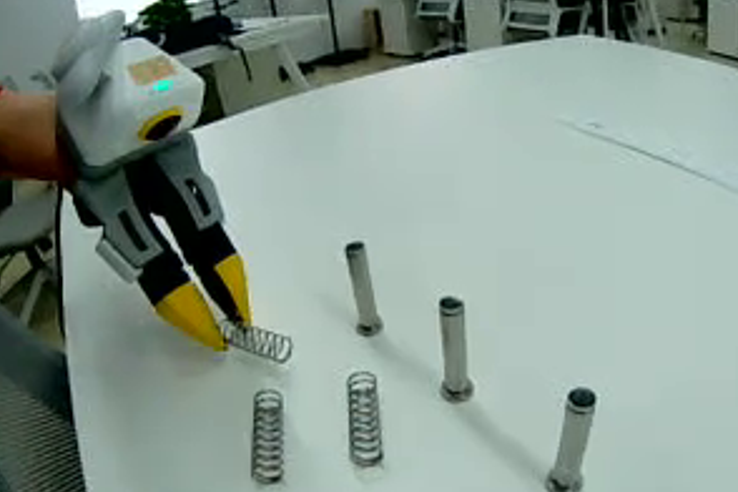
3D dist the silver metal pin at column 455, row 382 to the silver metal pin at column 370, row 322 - 7.7 cm
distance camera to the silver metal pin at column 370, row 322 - 32.7 cm
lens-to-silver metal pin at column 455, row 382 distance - 27.2 cm
